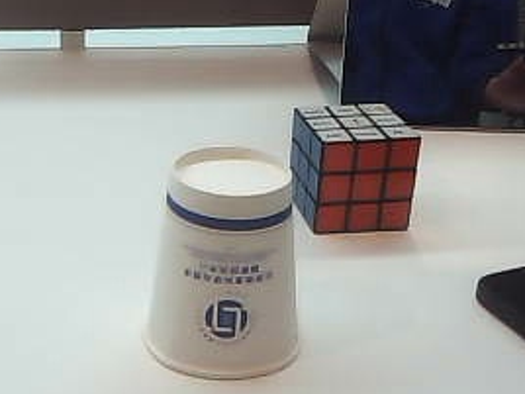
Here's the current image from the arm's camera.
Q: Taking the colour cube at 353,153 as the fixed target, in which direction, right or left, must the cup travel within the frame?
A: Right
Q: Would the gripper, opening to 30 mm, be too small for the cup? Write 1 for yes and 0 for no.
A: 1
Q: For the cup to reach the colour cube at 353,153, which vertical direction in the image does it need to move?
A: Up
